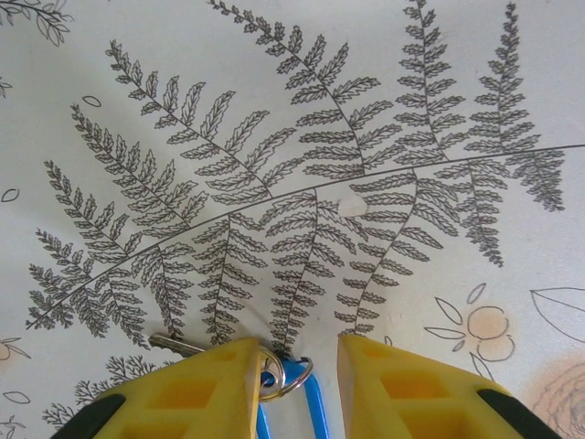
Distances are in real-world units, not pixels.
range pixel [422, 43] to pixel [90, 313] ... 11.9 centimeters.
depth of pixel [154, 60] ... 9.0 centimeters.
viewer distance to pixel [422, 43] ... 8.3 centimeters.
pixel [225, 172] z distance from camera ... 9.4 centimeters.
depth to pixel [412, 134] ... 8.7 centimeters.
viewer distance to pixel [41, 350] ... 11.4 centimeters.
